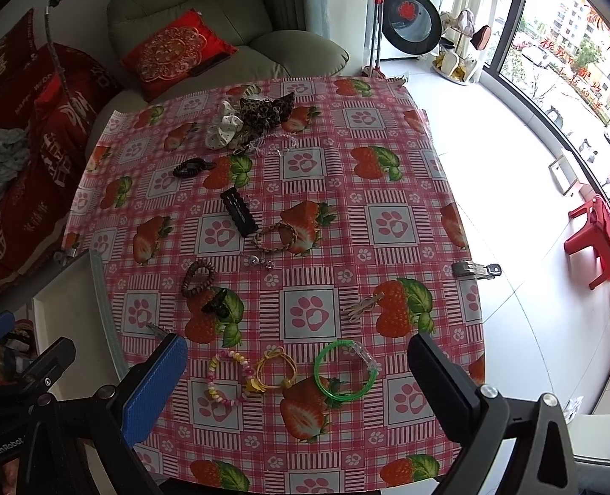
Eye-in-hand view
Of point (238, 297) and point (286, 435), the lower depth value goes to point (286, 435).
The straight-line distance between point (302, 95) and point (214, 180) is 28.3cm.
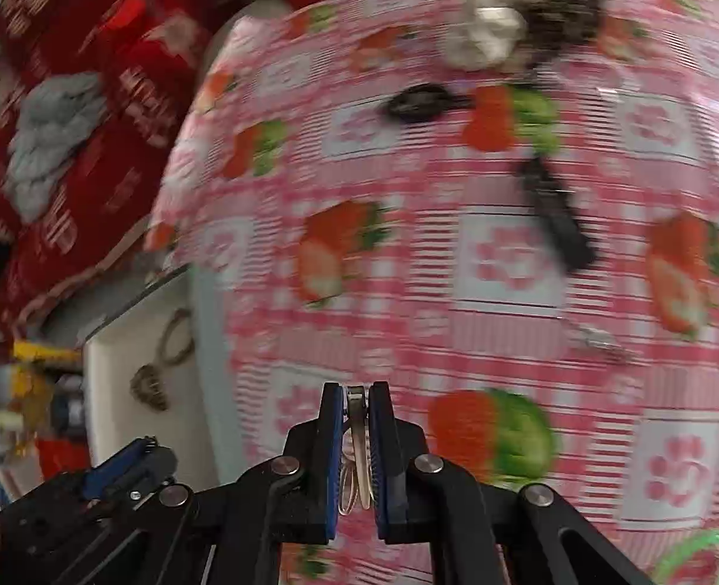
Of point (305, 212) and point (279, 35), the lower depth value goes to point (305, 212).
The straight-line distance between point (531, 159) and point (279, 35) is 43.5cm.
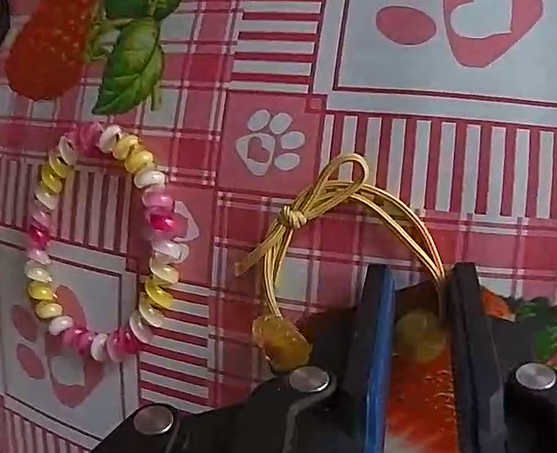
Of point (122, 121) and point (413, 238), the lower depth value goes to point (413, 238).
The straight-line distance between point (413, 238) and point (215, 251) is 5.6cm.
